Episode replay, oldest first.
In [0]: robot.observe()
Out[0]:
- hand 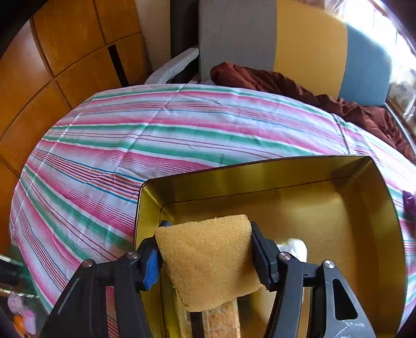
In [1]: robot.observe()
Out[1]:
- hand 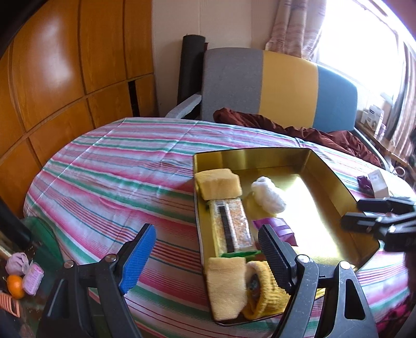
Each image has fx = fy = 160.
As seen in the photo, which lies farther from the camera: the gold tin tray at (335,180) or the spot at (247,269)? the gold tin tray at (335,180)
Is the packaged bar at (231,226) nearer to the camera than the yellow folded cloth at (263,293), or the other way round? the yellow folded cloth
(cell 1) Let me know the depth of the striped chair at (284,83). 29.7 inches
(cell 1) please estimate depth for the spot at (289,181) 12.0 inches
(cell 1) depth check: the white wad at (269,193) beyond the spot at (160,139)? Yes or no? no
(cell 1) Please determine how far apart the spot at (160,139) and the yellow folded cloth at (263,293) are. 17.4 inches
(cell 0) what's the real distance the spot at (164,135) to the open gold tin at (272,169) 6.6 inches
